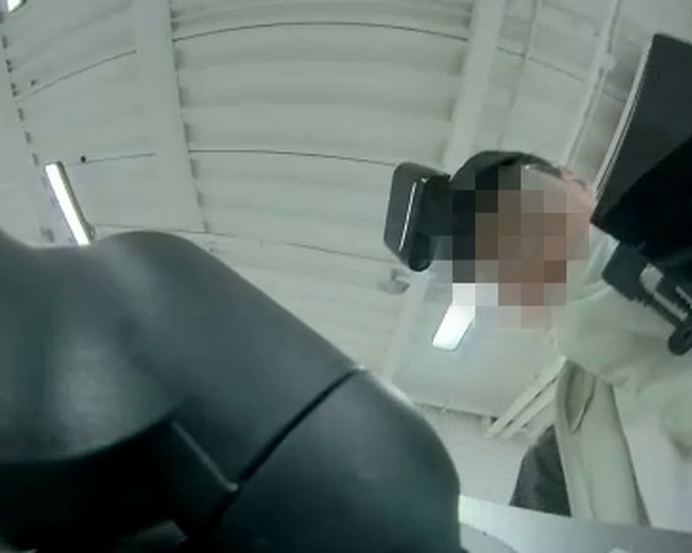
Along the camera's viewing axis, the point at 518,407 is 2.21 m out.
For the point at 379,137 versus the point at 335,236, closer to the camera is the point at 379,137.
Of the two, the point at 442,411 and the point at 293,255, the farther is the point at 442,411.
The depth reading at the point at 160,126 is 1.54 m.
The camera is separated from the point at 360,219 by 1.86 m.
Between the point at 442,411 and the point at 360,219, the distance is 2.09 m.
